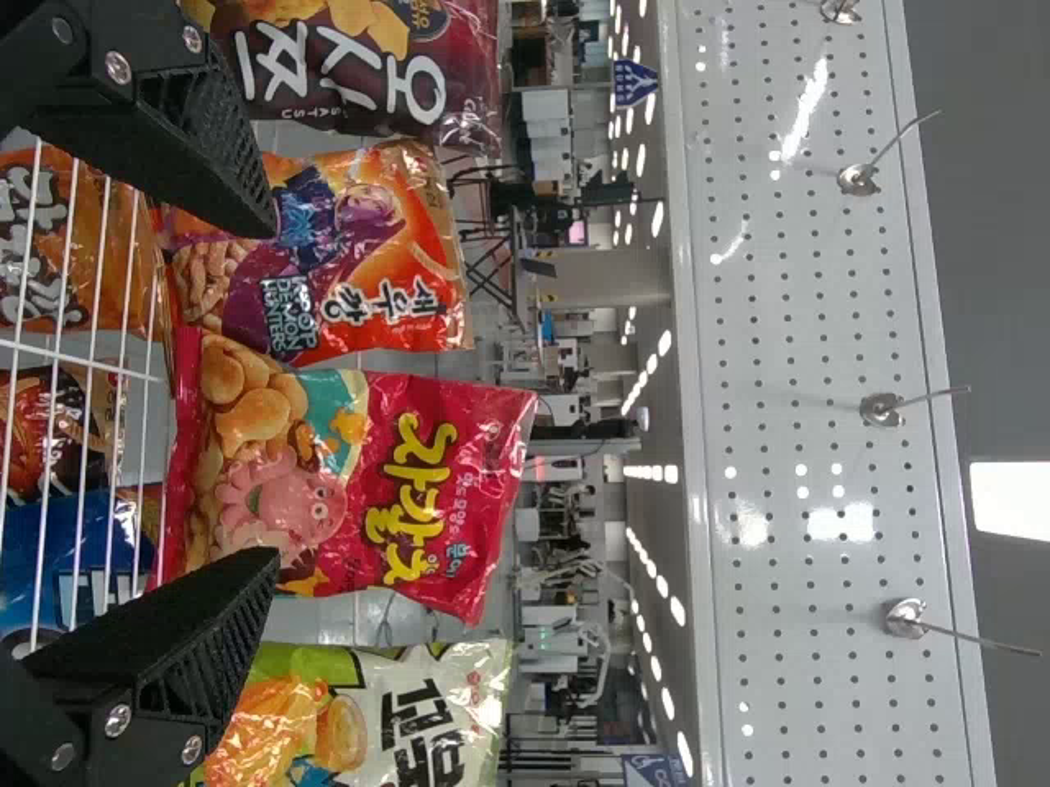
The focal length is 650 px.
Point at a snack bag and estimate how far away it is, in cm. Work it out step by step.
Location: (378, 476)
Opposite edges: (175, 452), (505, 514)
Size in the image = sqrt((505 - 175)**2 + (514 - 452)**2) = 336 px
Actual size ~ 22.1 cm
Depth = focal length * actual size / size in the image = 650 * 22.1 / 336 = 42.8 cm
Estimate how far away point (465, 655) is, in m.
0.470
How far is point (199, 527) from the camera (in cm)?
41.2
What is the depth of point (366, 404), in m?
0.435
